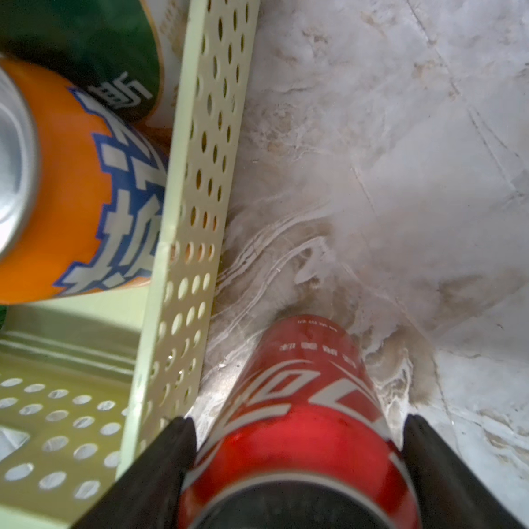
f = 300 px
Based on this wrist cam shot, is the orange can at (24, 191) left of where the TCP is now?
Yes
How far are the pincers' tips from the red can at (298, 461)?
Around 2.7 cm
